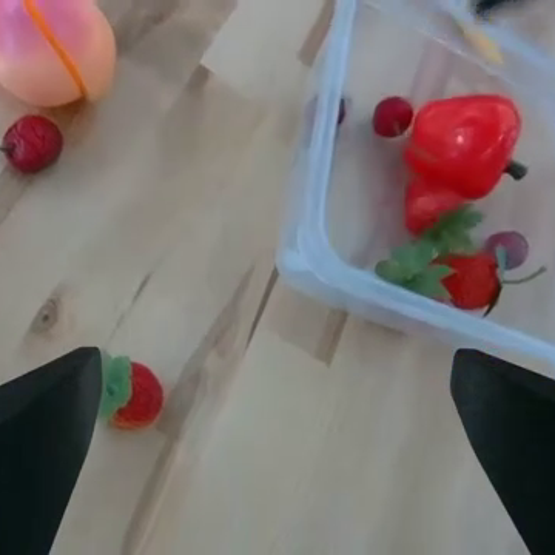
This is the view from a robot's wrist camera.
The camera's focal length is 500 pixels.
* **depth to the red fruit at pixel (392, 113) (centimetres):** 28
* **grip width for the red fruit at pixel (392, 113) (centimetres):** 2
